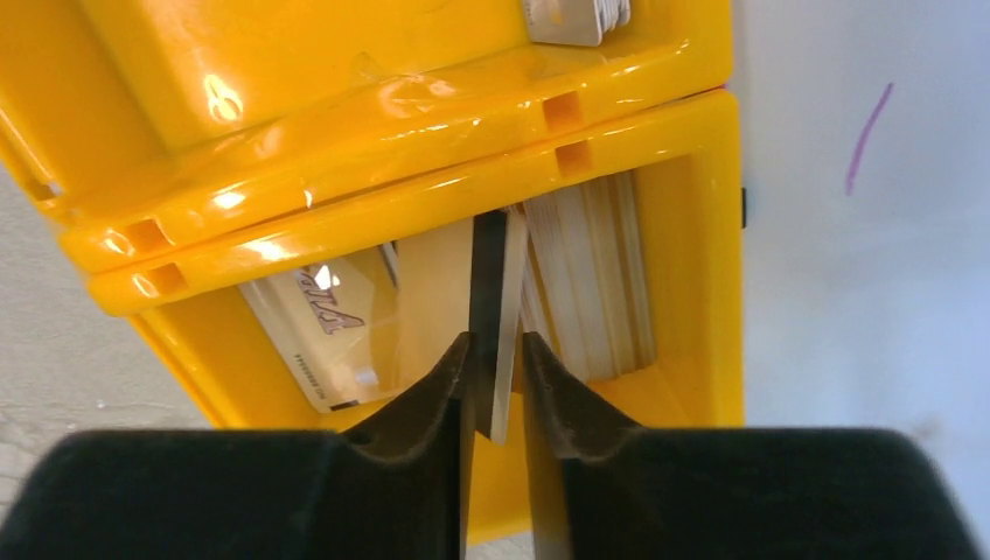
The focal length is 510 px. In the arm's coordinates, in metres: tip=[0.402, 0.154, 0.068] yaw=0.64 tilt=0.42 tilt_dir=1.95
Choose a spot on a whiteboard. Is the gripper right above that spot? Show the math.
Whiteboard: at (868, 259)
Spot straight below the gripper: (499, 340)
Gap right in the picture ≈ 0.105 m
Gap up in the picture ≈ 0.023 m
Picture right, in the arm's axes = (cos(yaw), sin(yaw)) = (cos(0.64), sin(0.64)) = (0.802, 0.597)
Picture up, in the arm's axes = (-sin(yaw), cos(yaw)) = (-0.597, 0.802)
Move = gap right × picture right + gap up × picture up = 0.105 × (0.802, 0.597) + 0.023 × (-0.597, 0.802) = (0.070, 0.081) m
Target = tip + move = (0.402, 0.154) + (0.070, 0.081) = (0.472, 0.235) m
Distance to move = √(0.070² + 0.081²) = 0.107 m
Lined up (within 0.02 m)? 0.107 ≥ 0.02, so no
